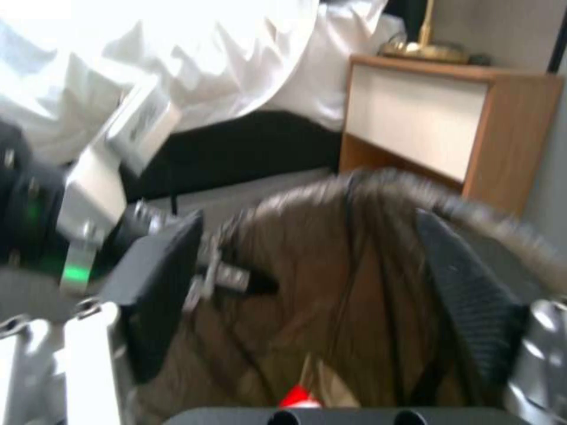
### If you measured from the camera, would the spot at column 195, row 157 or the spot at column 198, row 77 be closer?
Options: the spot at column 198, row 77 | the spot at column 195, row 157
the spot at column 198, row 77

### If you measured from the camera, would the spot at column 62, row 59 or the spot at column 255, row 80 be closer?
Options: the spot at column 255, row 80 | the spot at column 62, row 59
the spot at column 62, row 59

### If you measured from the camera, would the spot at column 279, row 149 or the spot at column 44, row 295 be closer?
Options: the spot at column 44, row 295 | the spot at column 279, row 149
the spot at column 44, row 295

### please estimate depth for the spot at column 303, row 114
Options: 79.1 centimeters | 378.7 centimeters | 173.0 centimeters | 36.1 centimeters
79.1 centimeters

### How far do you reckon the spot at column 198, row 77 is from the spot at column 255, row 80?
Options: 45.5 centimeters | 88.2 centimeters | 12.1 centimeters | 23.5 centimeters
12.1 centimeters

